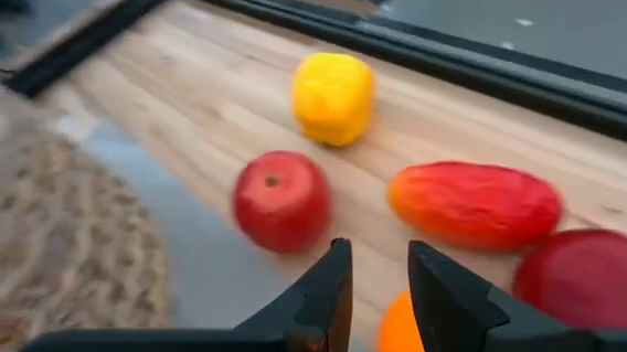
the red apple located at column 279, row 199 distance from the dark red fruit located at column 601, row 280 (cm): 19.8
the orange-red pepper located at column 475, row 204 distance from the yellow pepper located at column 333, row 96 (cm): 15.1
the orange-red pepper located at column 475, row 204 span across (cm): 6.0
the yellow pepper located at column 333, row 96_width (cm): 7.4
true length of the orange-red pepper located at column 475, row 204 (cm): 11.5
